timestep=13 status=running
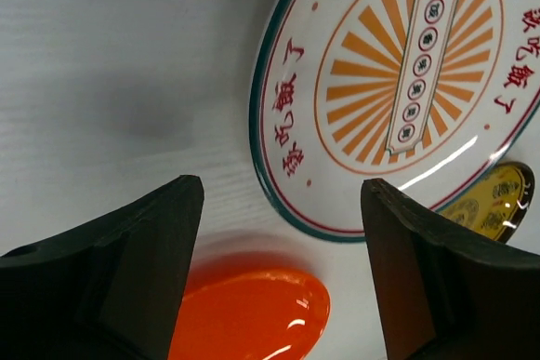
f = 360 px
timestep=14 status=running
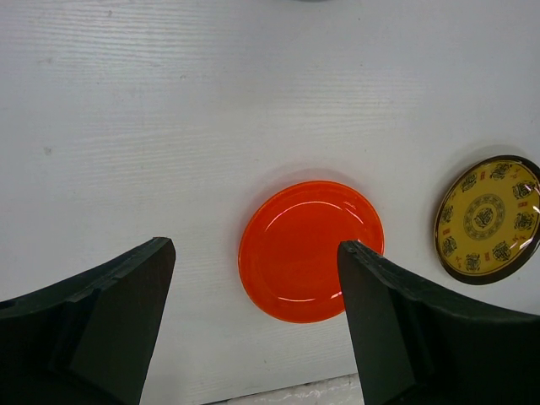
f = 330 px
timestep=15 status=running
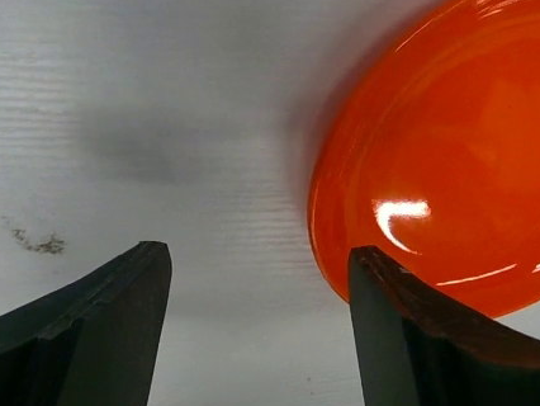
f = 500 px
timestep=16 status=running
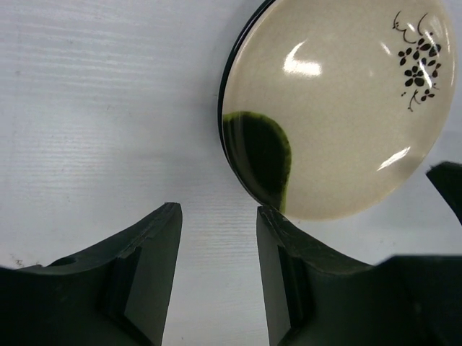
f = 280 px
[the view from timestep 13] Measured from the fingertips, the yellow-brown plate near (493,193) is 23.5 centimeters away.
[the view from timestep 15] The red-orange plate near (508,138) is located 10.1 centimeters from the end effector's fingertips.
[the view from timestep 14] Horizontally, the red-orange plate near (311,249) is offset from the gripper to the right.
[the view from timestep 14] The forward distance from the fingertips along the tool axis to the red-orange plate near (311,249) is 9.6 centimeters.
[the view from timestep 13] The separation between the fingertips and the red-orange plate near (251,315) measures 12.5 centimeters.
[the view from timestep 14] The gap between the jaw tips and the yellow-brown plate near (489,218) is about 34.2 centimeters.
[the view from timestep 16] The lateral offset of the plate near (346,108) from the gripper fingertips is 8.6 centimeters right.
